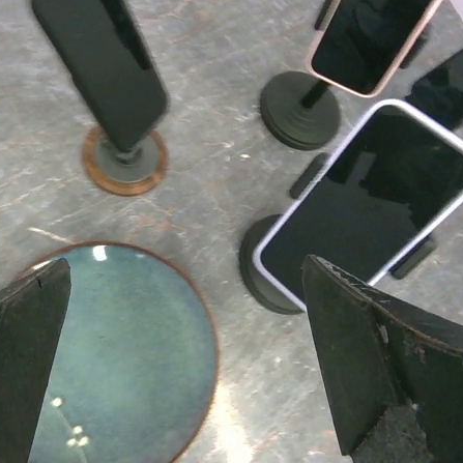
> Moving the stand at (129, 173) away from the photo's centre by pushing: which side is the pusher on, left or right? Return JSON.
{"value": "right"}
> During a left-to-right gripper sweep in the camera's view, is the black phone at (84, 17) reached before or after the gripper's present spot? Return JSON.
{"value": "before"}
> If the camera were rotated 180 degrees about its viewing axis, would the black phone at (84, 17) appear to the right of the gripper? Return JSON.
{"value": "yes"}
